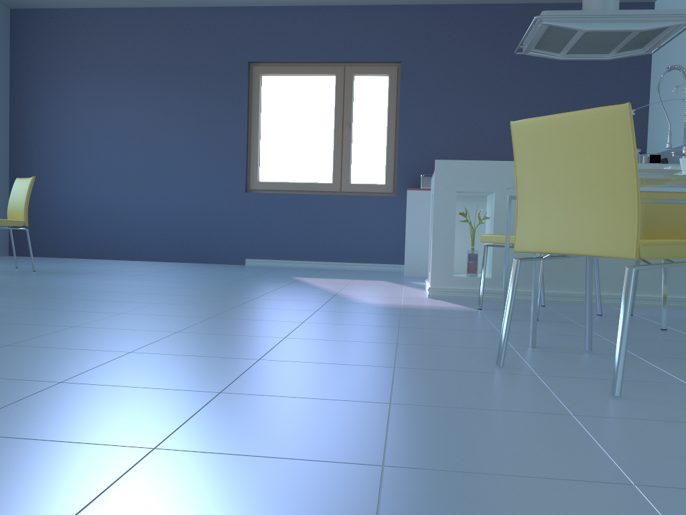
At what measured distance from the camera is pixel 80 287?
135 inches

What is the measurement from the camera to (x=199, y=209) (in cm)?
587

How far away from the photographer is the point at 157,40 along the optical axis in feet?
19.2

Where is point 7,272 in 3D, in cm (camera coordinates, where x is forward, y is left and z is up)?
(423, 239, -11)

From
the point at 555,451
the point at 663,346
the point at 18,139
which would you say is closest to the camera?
the point at 555,451

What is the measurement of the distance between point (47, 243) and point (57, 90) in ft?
5.09

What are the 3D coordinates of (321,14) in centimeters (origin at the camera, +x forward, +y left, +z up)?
(566, 21, 231)

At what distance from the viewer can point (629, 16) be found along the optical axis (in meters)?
3.26

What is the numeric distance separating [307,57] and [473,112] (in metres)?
1.66

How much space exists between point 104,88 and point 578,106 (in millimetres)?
4574

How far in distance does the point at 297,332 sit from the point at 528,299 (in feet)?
5.66

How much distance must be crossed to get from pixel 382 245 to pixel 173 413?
15.0ft

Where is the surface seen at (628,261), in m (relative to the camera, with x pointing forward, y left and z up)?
(3.33, -1.60, -0.02)

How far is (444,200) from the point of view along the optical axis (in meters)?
3.43

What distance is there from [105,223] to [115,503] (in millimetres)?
5624

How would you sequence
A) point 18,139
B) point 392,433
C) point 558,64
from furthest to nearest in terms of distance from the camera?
point 18,139
point 558,64
point 392,433

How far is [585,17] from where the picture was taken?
3.28 m

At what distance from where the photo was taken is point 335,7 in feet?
18.5

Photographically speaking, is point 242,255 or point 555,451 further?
point 242,255

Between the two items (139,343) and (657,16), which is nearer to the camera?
(139,343)

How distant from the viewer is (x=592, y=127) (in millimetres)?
1459

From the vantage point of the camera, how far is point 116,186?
596 cm

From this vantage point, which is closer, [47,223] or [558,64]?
[558,64]
